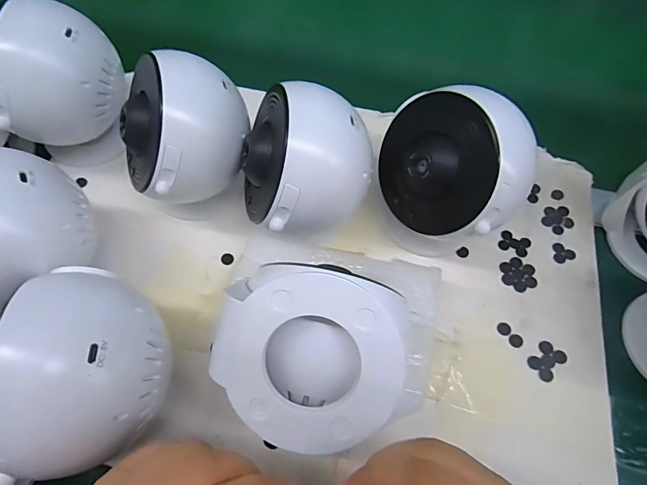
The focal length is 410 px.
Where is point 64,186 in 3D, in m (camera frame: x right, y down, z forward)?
(-0.168, -0.036, 0.259)

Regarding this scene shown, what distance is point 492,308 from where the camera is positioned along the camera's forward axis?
32.8 cm

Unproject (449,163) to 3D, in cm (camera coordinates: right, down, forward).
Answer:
(8.3, -5.2, 27.2)

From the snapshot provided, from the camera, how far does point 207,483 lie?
15.1 cm

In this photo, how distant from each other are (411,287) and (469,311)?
0.208 feet

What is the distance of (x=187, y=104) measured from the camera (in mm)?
257

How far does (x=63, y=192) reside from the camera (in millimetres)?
255

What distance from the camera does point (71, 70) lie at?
0.292 metres

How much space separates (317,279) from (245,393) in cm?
6.6

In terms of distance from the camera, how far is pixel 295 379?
21.4 cm

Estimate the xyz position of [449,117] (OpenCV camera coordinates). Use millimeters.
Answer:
(84, -84, 276)

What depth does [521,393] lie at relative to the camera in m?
0.300

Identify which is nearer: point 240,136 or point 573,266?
point 240,136

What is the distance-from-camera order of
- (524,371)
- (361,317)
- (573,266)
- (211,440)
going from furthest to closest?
1. (573,266)
2. (524,371)
3. (211,440)
4. (361,317)

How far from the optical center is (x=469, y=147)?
26.4 cm

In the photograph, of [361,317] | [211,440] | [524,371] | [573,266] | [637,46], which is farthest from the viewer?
[637,46]

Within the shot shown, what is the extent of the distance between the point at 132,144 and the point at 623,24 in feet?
4.127

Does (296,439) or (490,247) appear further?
(490,247)

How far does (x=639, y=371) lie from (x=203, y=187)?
0.357m

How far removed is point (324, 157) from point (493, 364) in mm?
198

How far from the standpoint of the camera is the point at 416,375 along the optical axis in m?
0.268

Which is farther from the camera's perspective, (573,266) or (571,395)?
(573,266)

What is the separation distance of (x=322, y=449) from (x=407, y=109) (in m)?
0.230
